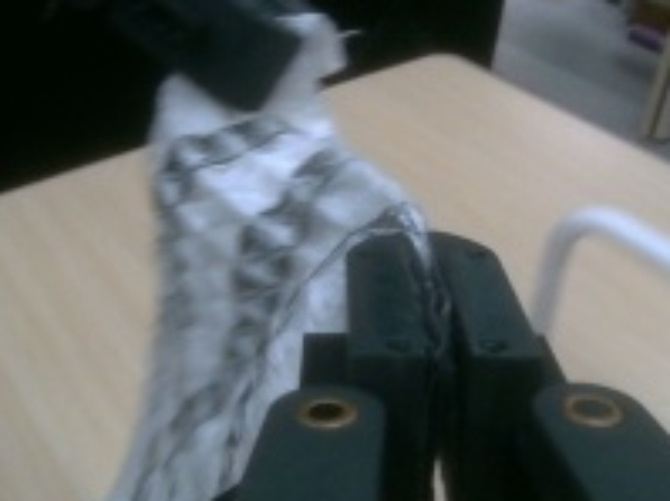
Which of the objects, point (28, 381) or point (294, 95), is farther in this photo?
point (28, 381)

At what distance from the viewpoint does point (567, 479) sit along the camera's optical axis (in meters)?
0.061

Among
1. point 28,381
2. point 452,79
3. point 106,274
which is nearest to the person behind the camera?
point 28,381

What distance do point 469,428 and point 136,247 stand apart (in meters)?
0.434

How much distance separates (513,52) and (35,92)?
5.079 ft

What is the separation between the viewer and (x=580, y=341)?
42.3cm

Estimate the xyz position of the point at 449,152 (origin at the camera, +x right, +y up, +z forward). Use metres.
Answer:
(0.091, 0.078, 0.580)

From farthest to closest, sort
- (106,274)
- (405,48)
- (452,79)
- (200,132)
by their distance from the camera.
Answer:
(405,48) → (452,79) → (106,274) → (200,132)

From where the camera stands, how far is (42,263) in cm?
47.2

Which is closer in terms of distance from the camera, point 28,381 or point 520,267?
point 28,381

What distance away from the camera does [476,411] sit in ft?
0.249

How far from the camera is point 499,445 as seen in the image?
0.251ft

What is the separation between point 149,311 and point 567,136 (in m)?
0.369

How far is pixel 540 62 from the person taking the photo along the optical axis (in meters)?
2.131

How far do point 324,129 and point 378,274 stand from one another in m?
0.075

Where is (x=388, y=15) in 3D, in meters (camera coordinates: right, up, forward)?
(0.115, 0.500, 1.543)

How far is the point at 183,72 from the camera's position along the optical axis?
0.532 feet

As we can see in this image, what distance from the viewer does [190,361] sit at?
0.150 m

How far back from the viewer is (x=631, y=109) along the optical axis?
6.263 feet

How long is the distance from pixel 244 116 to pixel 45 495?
0.258 metres

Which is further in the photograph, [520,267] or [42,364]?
[520,267]

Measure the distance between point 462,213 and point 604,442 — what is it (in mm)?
461

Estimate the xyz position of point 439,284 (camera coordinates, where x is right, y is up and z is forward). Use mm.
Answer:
(13, -4, 94)
